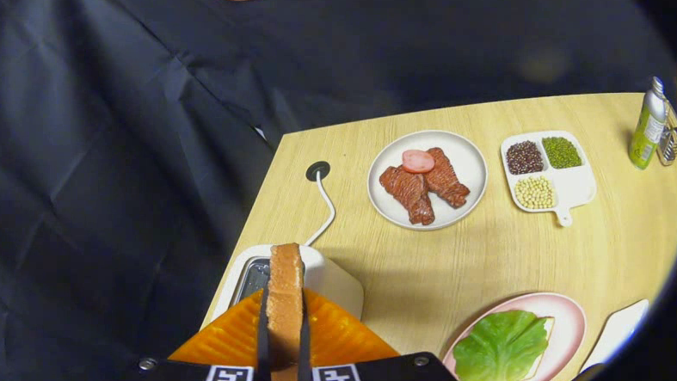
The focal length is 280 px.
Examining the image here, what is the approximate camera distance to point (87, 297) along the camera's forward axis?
502 millimetres

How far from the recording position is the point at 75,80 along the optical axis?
46.6cm

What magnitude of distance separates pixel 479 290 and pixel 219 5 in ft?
2.826

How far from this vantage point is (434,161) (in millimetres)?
472

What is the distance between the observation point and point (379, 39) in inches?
21.35

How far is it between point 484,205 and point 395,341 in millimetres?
262

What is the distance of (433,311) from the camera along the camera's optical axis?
34.5 cm

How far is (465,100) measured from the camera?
2.031 feet

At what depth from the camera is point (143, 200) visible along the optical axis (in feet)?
2.226

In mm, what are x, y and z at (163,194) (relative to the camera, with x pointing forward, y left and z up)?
(734, 525, -21)

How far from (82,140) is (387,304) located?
849 millimetres

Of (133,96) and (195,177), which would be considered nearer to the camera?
(133,96)

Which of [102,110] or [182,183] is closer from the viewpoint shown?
[102,110]

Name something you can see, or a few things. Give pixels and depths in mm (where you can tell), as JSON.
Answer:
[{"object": "pink plate", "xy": [565, 325]}, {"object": "wooden table", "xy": [483, 261], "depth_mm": 356}, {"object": "white plate", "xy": [466, 153], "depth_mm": 460}, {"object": "green lettuce leaf", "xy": [501, 351]}, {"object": "green bottle", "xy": [647, 125]}, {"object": "white toaster", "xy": [339, 283], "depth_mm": 300}]

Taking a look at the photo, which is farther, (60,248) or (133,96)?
(133,96)

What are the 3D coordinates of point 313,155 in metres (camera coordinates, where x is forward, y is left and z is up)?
(0.641, 0.056, 0.093)

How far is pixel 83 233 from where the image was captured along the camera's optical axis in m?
0.526

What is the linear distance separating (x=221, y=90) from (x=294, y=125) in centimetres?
27.7
